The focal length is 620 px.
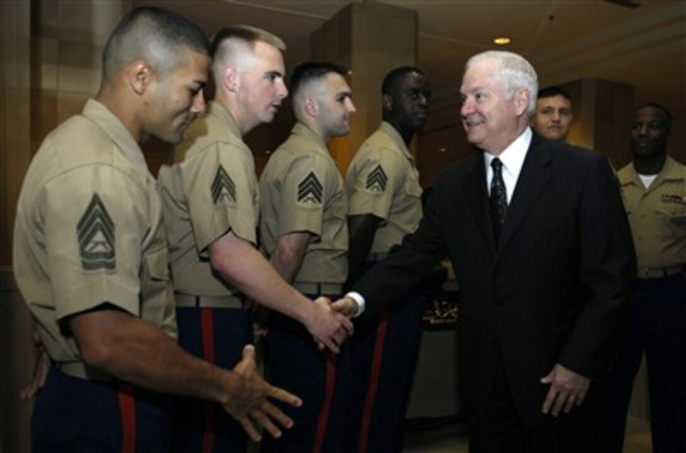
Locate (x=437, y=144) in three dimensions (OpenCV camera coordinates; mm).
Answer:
(1649, -1419, 10703)

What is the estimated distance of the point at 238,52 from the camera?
2.06 metres

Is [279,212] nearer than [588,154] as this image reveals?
No

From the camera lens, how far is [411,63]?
5.32m

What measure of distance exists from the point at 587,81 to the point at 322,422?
625 centimetres

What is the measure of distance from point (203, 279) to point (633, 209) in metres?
2.31

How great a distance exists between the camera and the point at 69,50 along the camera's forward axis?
3.12m

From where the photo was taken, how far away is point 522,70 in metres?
1.86

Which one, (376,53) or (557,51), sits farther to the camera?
(557,51)

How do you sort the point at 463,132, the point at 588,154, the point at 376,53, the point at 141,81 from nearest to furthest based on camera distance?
the point at 141,81, the point at 588,154, the point at 376,53, the point at 463,132

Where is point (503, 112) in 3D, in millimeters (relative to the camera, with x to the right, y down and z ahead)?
(479, -340, 1839)

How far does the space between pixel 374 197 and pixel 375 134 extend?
0.40 meters

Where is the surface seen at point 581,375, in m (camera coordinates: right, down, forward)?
(0.63, 0.39, 1.62)

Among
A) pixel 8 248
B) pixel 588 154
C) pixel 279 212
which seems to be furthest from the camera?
pixel 8 248

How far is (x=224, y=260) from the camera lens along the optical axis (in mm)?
1693

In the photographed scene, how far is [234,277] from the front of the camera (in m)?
1.69

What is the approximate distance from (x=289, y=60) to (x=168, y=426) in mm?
6128

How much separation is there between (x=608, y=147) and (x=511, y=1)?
2.84m

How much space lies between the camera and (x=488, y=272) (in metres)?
1.75

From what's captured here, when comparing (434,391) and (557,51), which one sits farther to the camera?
(557,51)

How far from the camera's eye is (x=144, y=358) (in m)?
1.14

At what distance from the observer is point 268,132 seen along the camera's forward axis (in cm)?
1104

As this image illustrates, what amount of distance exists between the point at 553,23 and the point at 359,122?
2.35 m
